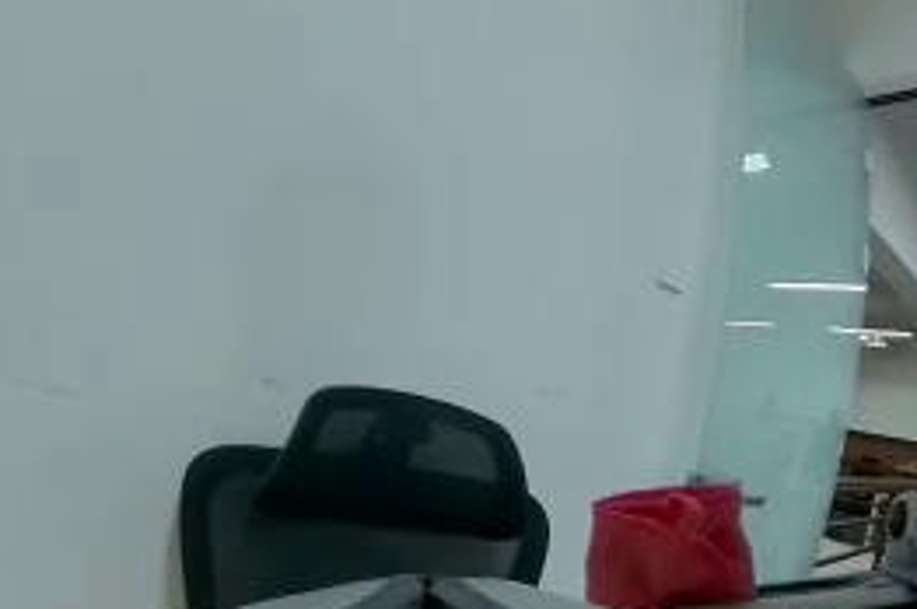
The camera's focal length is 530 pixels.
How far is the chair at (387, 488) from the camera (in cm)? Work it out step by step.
Actual size ≈ 43.9 cm
Endpoints: (181, 510), (523, 475)
Size in pixels = sqrt((523 - 181)^2 + (510 - 475)^2) = 344 px
Depth = focal length * actual size / size in pixels = 530 * 43.9 / 344 = 67.6 cm
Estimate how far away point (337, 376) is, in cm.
75.4
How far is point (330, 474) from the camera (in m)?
0.625
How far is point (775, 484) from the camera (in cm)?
120.6
